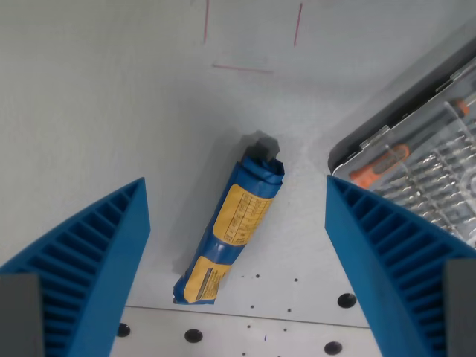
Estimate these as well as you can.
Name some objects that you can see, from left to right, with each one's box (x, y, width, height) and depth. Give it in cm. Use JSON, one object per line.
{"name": "blue yellow tube", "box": [173, 157, 111, 147], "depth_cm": 33.8}
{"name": "clear plastic toolbox", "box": [329, 60, 147, 187], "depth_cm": 34.9}
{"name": "orange screwdriver", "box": [350, 94, 126, 95], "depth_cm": 35.0}

